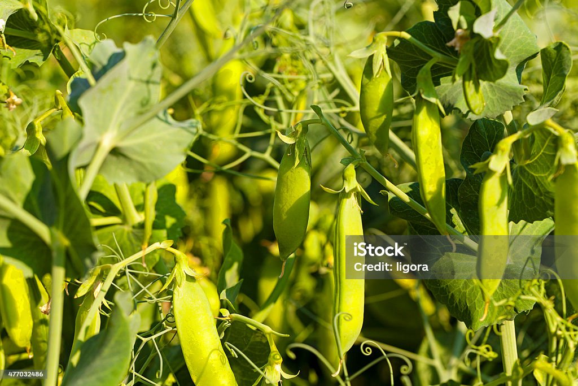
[request] Compared with the pea plant leaf near (119, 113), is the pea vine stem near (388, 183) farther from the camera?
[reply] yes
[request] From the camera, how far is the hanging pea pod near (345, 285)?
[reply] about 339 mm
[request] If I'm looking through this camera, how far away is the surface at (576, 207)?
[reply] about 296 mm
[request] Find the depth of the thin green stem near (103, 294).
[reply] about 299 mm
[request] How much depth separates the surface at (59, 151) from the surface at (495, 95)?
[reply] about 83 mm
